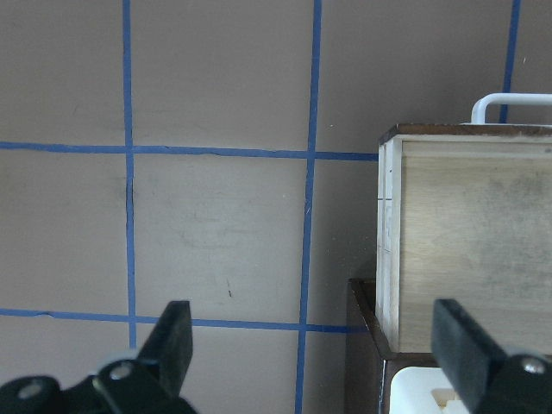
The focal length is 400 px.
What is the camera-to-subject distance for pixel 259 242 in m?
0.536

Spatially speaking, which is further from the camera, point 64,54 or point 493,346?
point 64,54

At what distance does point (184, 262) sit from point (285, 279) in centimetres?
13.9

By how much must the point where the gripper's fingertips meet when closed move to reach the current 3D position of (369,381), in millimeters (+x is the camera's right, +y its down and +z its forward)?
(70, 128, 222)

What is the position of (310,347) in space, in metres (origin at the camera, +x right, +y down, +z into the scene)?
(0.038, 0.194, 0.553)

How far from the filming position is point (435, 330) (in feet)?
0.456

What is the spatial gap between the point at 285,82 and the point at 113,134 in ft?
0.764

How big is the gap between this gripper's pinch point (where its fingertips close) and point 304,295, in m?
0.394

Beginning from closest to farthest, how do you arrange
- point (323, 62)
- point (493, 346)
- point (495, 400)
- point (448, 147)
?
1. point (495, 400)
2. point (493, 346)
3. point (448, 147)
4. point (323, 62)

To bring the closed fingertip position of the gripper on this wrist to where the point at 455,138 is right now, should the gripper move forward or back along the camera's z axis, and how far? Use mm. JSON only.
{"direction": "forward", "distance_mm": 195}

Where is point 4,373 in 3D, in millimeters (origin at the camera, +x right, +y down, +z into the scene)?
(-398, 241, 573)

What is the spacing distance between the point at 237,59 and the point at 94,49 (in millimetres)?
182

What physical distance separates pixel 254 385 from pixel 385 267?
28.9 centimetres

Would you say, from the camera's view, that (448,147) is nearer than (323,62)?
Yes

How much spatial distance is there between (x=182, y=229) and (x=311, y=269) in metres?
0.180

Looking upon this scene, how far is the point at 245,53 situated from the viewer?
1.655 ft

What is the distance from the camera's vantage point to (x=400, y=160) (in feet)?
1.223

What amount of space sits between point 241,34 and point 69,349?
48.8 centimetres

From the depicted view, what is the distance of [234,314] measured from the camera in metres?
0.550

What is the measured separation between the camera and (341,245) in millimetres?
533

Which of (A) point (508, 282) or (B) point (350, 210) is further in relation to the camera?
(B) point (350, 210)

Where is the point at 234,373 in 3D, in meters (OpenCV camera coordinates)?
(-0.068, 0.233, 0.562)

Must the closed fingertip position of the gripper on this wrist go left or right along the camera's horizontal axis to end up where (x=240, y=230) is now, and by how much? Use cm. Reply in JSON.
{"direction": "left", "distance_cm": 6.8}

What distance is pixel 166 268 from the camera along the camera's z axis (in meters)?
0.545

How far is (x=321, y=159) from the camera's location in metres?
0.519

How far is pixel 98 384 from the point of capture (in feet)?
0.306

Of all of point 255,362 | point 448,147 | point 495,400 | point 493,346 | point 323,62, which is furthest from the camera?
point 255,362
